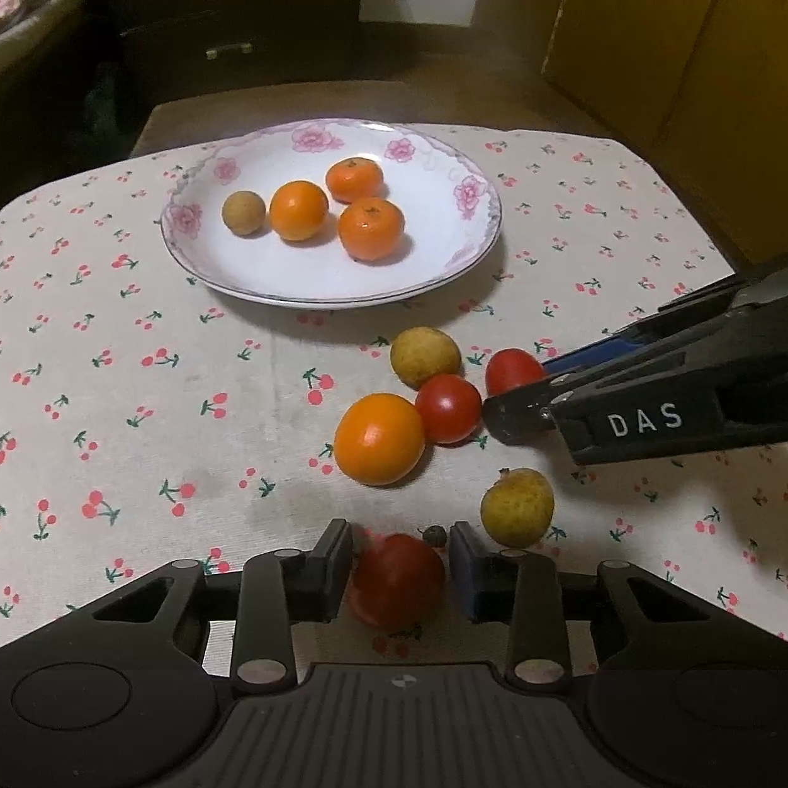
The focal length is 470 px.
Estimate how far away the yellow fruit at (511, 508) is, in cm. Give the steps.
Real size ~ 2.8 cm
Edge pixels: (480, 508), (554, 508)
Size in pixels = 554 - 480 = 74 px
Depth = focal length * real size / size in pixels = 470 * 2.8 / 74 = 17.8 cm
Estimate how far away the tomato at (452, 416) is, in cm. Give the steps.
Real size ~ 2.8 cm
Edge pixels: (438, 374), (461, 439)
Size in pixels = sqrt((461 - 438)**2 + (439 - 374)**2) = 69 px
Depth = focal length * real size / size in pixels = 470 * 2.8 / 69 = 19.1 cm
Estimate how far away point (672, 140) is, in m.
0.65
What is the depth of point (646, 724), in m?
0.05
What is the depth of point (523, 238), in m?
0.28
